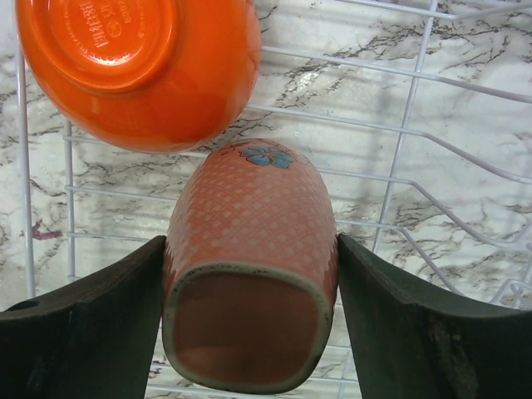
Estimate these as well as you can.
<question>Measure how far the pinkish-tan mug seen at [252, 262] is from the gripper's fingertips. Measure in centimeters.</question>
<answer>5.2 cm</answer>
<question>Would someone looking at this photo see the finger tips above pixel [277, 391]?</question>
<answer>yes</answer>
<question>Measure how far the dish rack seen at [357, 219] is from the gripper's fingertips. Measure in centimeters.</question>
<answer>10.5 cm</answer>
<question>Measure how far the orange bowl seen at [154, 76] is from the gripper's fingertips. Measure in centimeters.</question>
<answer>8.1 cm</answer>
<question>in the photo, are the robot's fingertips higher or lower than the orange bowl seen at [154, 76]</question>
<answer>lower</answer>
